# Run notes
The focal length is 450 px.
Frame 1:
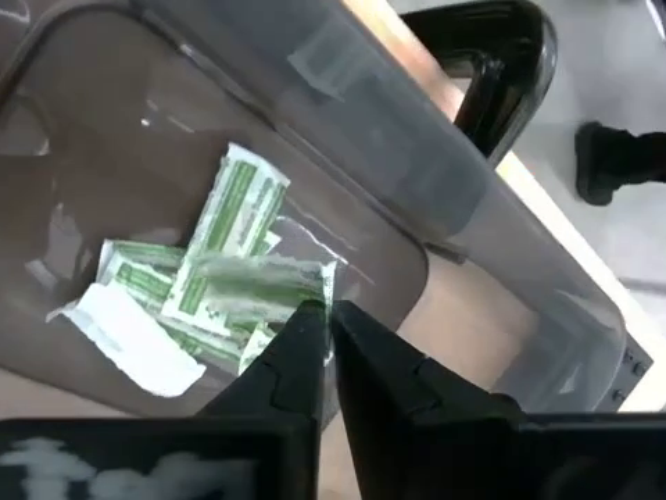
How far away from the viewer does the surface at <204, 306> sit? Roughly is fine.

0.17 m

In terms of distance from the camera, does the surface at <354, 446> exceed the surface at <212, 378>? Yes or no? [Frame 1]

no

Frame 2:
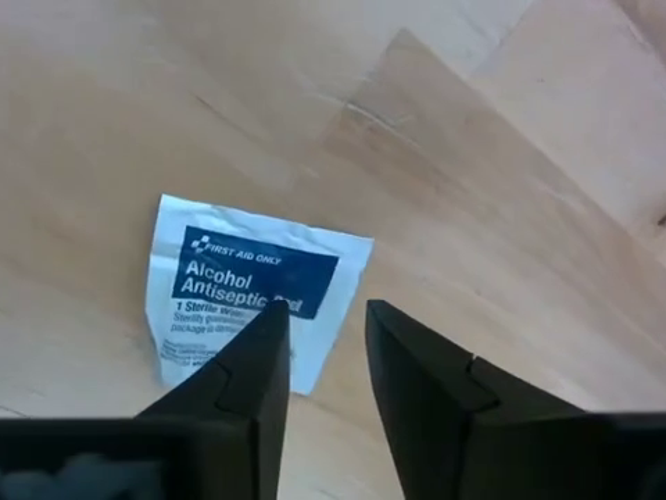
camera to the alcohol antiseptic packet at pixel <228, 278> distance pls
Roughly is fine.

0.12 m

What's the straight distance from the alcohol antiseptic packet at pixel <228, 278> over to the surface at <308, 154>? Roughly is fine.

0.04 m

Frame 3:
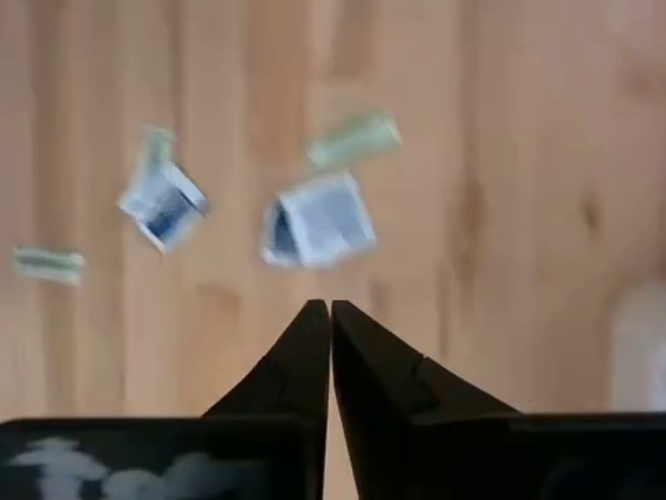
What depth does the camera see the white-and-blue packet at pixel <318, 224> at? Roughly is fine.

0.29 m

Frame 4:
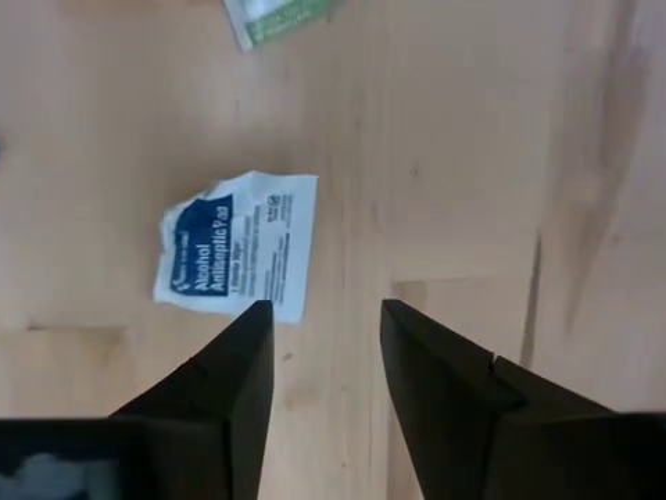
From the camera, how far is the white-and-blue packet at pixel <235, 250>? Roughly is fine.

0.13 m

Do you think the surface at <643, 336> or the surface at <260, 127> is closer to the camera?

the surface at <260, 127>

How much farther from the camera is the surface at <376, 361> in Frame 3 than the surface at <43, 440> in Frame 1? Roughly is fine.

0.04 m

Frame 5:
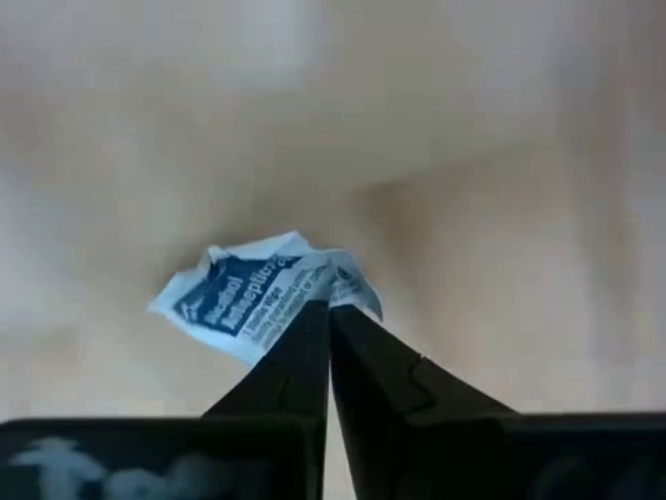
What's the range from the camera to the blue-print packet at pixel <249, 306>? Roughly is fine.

0.11 m

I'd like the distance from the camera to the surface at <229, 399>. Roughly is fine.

0.06 m

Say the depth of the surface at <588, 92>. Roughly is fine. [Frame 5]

0.09 m

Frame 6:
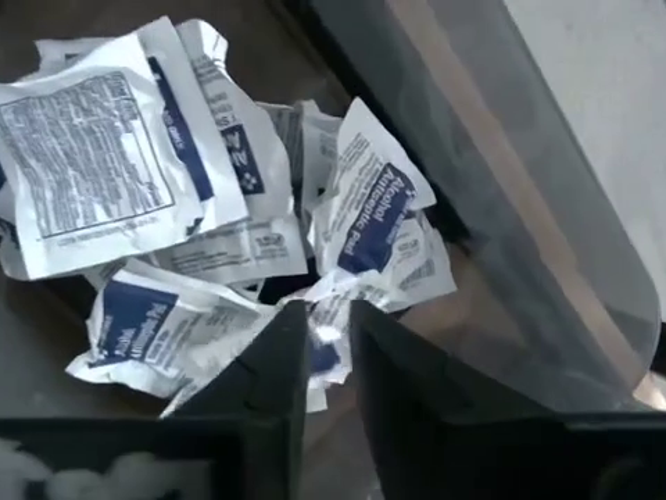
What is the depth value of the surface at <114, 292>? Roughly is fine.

0.12 m

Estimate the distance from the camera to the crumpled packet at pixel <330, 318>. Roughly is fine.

0.15 m

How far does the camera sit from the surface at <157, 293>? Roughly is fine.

0.12 m

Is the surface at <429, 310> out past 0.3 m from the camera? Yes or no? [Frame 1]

no

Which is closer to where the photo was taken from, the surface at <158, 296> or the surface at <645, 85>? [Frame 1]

the surface at <158, 296>

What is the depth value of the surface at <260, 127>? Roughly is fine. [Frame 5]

0.09 m

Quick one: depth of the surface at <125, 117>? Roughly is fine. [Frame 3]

0.31 m

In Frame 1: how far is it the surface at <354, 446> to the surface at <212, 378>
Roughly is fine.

0.11 m

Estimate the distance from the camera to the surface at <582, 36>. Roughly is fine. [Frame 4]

0.12 m

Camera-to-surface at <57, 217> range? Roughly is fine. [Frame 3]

0.32 m

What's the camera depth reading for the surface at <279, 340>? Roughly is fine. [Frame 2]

0.08 m

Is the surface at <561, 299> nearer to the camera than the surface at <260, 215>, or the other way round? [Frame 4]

the surface at <260, 215>

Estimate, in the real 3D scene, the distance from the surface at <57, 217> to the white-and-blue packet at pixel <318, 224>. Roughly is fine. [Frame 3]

0.20 m

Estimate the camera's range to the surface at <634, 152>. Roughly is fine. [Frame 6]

0.23 m

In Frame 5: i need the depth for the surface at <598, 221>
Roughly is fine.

0.10 m

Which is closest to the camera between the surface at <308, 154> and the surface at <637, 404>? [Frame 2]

the surface at <308, 154>

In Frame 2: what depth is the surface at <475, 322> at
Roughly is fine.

0.15 m

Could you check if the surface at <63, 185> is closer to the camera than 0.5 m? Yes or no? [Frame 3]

yes

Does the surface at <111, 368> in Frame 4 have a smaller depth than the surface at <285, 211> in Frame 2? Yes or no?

no

